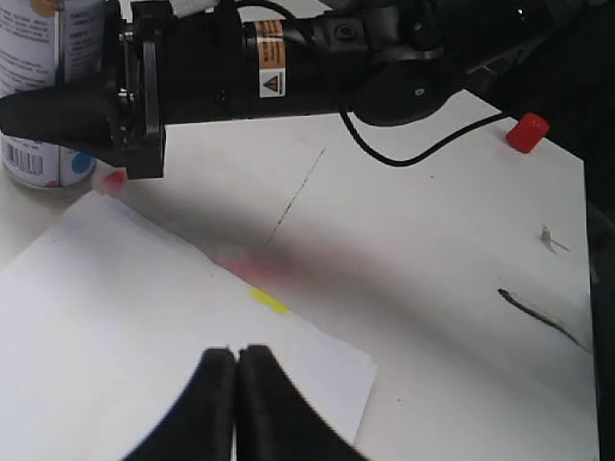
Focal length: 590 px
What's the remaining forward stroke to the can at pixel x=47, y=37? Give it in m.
0.237 meters
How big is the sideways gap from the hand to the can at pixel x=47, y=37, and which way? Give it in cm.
left by 10.1 centimeters
